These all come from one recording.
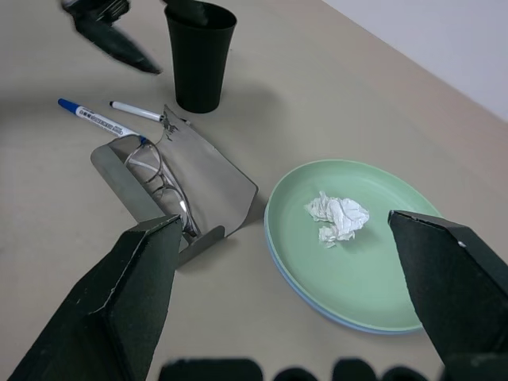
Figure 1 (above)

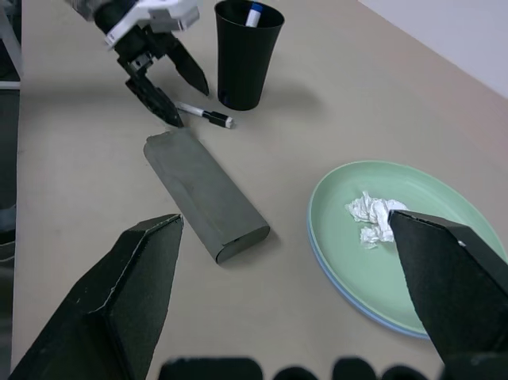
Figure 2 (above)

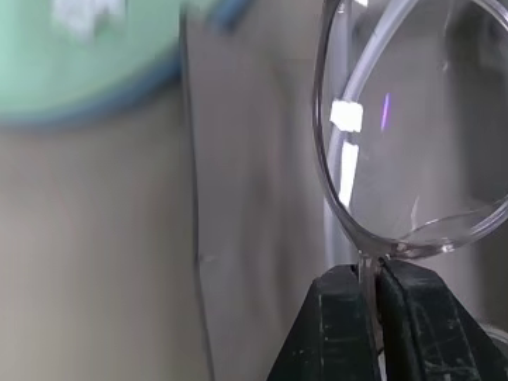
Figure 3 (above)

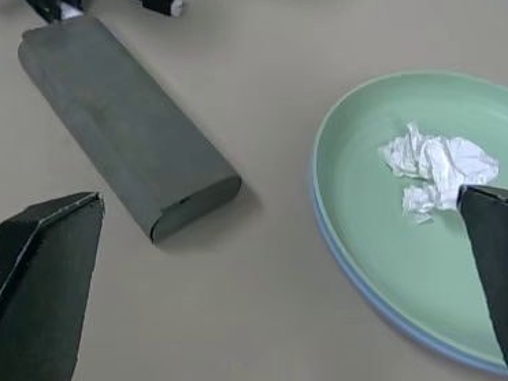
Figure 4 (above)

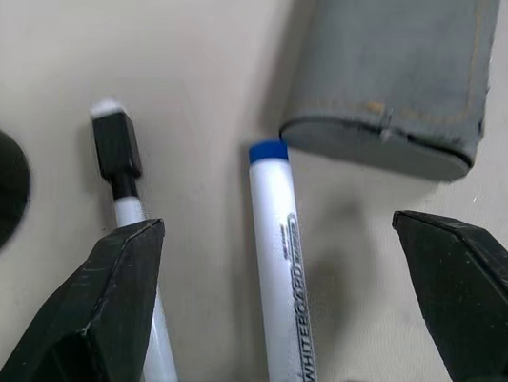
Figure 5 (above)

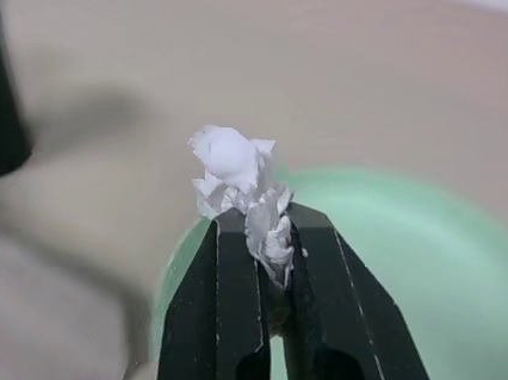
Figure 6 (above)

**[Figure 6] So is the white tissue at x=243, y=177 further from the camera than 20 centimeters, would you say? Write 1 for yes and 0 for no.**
0

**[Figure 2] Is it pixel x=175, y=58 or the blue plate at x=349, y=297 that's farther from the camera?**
pixel x=175, y=58

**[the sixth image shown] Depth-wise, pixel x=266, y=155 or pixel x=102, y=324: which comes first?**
pixel x=266, y=155

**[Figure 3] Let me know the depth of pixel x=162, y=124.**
around 19.8 centimeters

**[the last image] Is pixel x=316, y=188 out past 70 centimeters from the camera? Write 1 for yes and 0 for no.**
0

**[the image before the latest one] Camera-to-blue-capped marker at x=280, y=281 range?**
around 10.9 centimeters

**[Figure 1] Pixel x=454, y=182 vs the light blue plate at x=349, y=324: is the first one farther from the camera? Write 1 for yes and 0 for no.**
1

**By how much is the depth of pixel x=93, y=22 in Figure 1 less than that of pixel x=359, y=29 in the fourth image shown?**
14.4 centimeters

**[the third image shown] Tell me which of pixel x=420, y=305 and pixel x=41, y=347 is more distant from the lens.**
pixel x=41, y=347

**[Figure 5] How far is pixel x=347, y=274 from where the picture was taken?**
around 11.9 centimeters

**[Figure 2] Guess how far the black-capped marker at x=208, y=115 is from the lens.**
around 39.2 centimeters

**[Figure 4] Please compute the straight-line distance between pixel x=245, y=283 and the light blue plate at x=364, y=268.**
around 6.1 centimeters

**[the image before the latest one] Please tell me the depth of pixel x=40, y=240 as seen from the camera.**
around 13.1 centimeters

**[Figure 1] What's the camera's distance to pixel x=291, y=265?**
around 28.0 centimeters

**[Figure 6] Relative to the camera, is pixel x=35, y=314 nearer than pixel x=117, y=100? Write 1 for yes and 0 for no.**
1

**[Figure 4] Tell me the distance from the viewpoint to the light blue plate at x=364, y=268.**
around 28.1 centimeters

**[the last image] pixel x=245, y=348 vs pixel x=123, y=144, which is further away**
pixel x=123, y=144

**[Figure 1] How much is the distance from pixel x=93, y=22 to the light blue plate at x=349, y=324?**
around 32.9 centimeters

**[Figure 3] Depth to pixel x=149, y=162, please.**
around 19.8 centimeters

